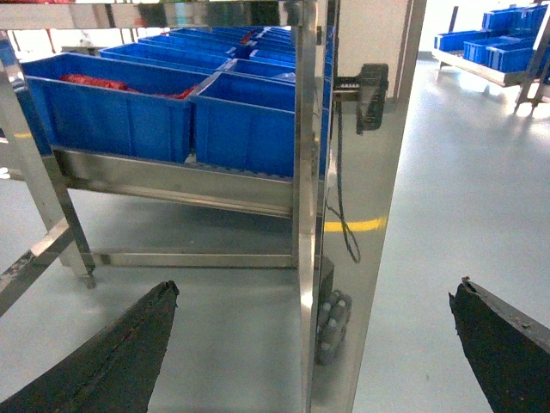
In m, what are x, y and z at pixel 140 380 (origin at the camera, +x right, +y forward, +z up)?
(-0.034, 0.085, -0.041)

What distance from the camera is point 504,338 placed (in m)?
0.08

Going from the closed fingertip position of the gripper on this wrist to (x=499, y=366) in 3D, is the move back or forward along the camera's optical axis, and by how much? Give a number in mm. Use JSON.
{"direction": "back", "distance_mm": 21}

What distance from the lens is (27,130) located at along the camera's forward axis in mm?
692

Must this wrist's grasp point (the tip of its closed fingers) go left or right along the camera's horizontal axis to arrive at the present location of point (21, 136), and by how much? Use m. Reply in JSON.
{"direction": "left", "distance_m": 0.537}

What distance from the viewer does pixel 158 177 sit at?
86.6cm

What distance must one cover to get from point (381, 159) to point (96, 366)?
0.15 m

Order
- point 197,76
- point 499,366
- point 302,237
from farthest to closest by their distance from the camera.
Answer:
point 197,76, point 302,237, point 499,366

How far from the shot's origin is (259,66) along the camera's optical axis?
145.3 centimetres

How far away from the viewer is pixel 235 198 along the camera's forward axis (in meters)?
0.90

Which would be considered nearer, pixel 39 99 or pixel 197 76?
pixel 39 99

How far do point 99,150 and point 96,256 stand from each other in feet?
0.94

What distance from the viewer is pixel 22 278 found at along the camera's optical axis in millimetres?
679

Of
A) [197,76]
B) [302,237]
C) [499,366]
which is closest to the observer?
[499,366]

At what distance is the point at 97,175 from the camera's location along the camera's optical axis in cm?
86.9

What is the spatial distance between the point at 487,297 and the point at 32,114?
33.73 inches

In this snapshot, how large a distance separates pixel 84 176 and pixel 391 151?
0.89m

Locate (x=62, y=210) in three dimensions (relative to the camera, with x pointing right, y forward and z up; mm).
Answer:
(-501, 790, 10)

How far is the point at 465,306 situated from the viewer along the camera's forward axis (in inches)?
3.62

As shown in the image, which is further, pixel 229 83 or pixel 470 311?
pixel 229 83

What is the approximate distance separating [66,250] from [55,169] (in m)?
0.24

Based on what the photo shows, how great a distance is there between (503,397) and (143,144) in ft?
3.00

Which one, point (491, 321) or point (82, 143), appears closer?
point (491, 321)

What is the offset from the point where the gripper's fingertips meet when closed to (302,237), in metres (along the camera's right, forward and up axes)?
(0.042, 0.679, -0.030)

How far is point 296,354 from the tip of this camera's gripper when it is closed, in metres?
0.71

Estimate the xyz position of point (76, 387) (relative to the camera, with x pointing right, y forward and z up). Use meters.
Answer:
(-0.038, 0.065, -0.033)

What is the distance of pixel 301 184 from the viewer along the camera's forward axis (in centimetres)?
73.9
